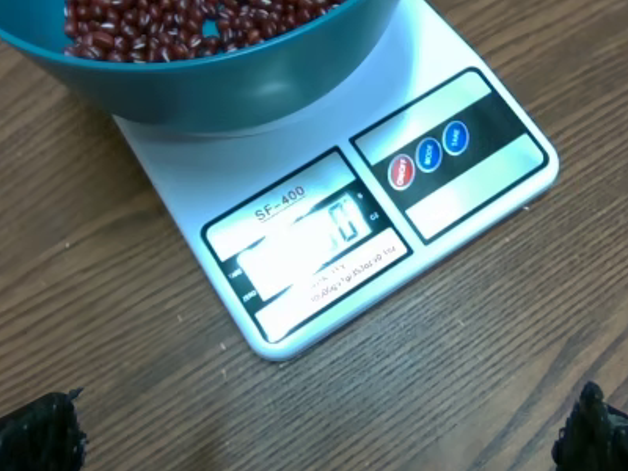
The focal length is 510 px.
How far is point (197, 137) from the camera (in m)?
0.222
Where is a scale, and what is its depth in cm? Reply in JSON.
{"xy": [322, 201], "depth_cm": 21.0}
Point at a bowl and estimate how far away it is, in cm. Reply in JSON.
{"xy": [228, 91], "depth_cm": 15.2}
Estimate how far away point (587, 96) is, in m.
0.243
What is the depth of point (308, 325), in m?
0.196
